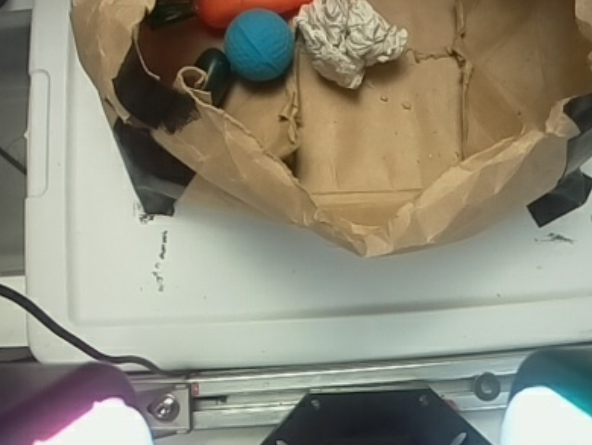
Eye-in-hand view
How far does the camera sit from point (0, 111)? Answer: Its depth is about 15.7 inches.
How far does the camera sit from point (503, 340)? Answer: Its depth is about 11.1 inches.
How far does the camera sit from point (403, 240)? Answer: Its depth is about 6.9 inches.
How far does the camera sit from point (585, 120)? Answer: Its depth is about 7.0 inches.
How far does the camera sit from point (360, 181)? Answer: Its depth is about 11.8 inches.
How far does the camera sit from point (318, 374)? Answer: Its depth is about 11.2 inches.
